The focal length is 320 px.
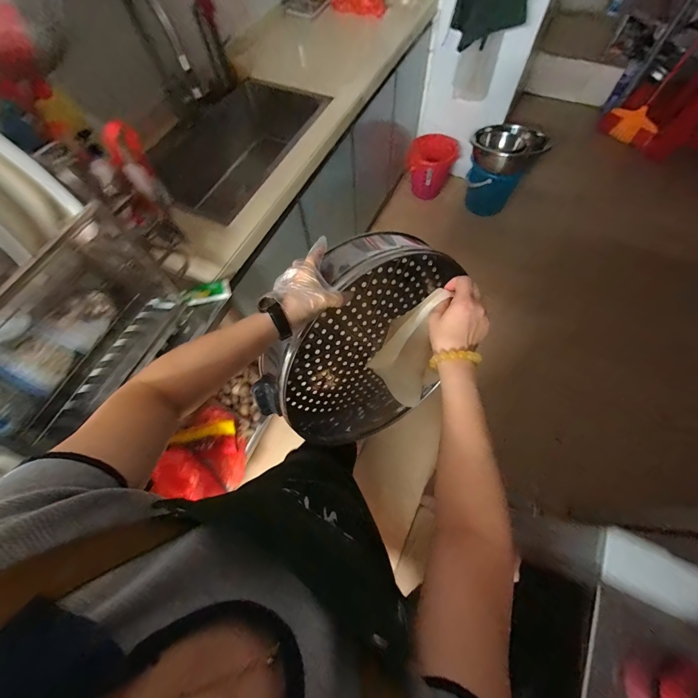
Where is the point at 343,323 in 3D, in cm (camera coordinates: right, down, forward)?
(-1.1, -5.6, 69.2)

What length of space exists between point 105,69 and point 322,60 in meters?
0.992

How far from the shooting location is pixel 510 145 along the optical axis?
1644mm

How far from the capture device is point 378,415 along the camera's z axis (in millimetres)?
1001

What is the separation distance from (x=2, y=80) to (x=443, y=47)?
1.756 m

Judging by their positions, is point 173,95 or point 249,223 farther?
point 173,95

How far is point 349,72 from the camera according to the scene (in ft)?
5.051

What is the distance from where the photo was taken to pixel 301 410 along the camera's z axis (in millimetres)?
792

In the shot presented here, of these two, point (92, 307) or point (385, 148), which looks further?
point (385, 148)

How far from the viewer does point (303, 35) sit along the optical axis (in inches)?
55.28

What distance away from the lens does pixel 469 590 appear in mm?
278

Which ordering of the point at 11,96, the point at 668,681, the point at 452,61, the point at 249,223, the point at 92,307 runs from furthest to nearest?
the point at 452,61 > the point at 249,223 > the point at 92,307 > the point at 11,96 > the point at 668,681

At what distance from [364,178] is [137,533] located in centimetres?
190.9

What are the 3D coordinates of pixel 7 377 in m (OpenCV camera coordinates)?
(-0.607, 0.051, 0.561)

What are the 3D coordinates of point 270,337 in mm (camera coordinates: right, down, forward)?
(-113, -16, 453)

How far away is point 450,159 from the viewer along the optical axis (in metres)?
1.787

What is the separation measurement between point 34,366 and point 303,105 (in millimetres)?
1334

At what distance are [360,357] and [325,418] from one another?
217 mm

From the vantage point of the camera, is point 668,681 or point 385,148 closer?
point 668,681

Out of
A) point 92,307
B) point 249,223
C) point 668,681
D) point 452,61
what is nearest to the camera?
point 668,681

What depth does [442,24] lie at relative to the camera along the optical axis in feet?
4.766

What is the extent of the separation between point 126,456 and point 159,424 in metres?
0.044

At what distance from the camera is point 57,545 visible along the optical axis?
0.628 ft
